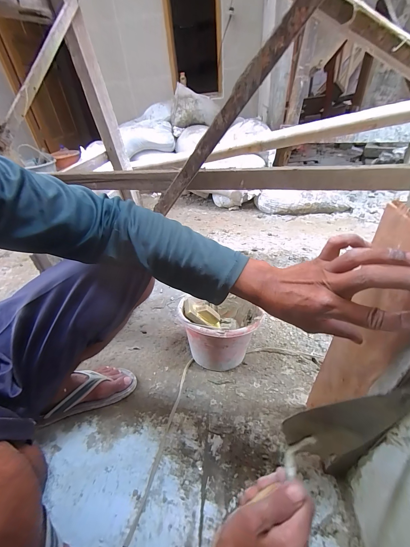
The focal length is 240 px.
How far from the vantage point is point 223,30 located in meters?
1.967

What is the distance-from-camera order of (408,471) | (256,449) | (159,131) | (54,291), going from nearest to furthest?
(408,471) → (54,291) → (256,449) → (159,131)

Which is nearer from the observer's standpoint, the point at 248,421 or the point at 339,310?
the point at 339,310

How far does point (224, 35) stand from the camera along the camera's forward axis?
1918 millimetres

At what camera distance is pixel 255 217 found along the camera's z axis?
1469 mm

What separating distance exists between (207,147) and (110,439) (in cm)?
63.8

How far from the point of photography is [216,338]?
586 mm

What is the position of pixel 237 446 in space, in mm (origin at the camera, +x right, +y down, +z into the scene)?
(64, 358, 511)

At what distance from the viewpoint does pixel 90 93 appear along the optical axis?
0.797m

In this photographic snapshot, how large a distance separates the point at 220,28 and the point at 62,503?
2916 mm

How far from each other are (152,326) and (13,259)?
1.055 meters

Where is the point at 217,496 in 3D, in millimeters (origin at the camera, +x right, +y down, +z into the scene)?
(21, 405, 449)

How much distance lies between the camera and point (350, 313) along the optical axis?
9.97 inches

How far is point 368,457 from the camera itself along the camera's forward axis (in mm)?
378

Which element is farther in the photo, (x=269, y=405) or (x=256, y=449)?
(x=269, y=405)

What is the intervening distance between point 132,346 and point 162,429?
303mm

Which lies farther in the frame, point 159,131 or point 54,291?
point 159,131

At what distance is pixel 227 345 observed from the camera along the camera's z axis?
62.2cm

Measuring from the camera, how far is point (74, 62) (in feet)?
2.432

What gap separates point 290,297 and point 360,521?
42.2 centimetres

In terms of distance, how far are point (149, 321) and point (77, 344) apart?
518 millimetres

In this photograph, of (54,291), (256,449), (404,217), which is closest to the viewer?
(404,217)

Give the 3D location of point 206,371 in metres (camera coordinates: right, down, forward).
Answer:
(0.001, 0.272, 0.680)
